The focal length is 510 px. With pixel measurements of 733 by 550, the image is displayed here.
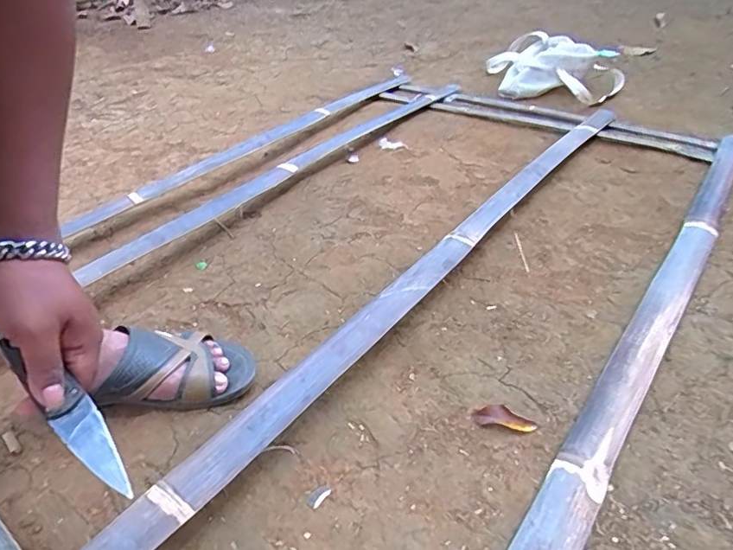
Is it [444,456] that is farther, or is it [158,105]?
[158,105]

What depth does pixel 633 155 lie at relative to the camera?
3.759ft

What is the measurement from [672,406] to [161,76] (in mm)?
1677

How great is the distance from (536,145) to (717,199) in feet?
1.27

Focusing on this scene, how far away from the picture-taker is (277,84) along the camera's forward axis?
1.61 metres

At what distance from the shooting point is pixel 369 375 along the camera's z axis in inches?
25.40

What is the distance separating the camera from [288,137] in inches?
50.14

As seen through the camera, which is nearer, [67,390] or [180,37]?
[67,390]

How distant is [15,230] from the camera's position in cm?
35.1

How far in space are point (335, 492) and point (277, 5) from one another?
8.440ft

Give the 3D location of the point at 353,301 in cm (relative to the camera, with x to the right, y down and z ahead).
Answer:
(-1.9, 3.9, 76.1)

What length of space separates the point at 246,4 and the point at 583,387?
263.0cm

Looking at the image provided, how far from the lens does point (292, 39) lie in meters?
1.99

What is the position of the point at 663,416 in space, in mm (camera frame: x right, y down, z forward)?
(328, 157, 587)

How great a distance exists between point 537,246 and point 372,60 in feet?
3.67

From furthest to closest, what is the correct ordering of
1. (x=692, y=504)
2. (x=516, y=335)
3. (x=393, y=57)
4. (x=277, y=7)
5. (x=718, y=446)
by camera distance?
(x=277, y=7)
(x=393, y=57)
(x=516, y=335)
(x=718, y=446)
(x=692, y=504)

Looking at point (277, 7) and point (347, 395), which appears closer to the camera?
point (347, 395)

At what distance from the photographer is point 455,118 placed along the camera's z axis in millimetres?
1322

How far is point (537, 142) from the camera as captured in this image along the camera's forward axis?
1.22 metres

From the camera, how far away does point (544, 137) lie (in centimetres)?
124.5

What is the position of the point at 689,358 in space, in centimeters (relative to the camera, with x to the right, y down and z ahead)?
(39.6, 10.3, 65.4)

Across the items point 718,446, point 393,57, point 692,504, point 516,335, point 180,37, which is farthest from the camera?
point 180,37

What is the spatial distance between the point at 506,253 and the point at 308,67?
117.6cm
